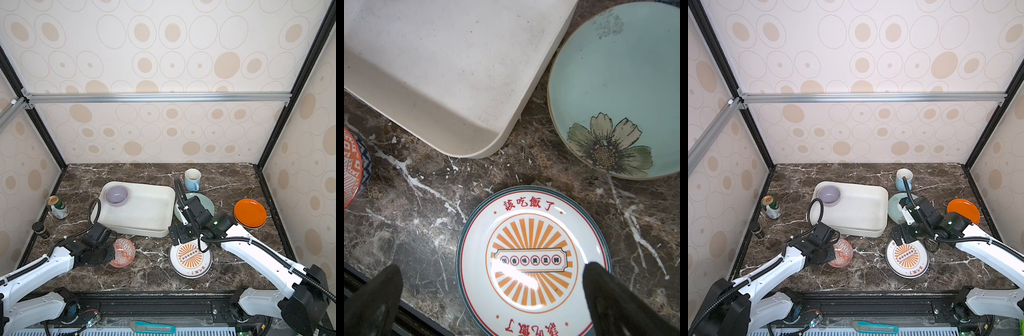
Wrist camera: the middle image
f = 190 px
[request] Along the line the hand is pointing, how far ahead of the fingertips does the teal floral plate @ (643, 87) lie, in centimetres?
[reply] 18.3
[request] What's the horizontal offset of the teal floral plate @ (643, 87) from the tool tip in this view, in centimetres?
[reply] right: 18.7
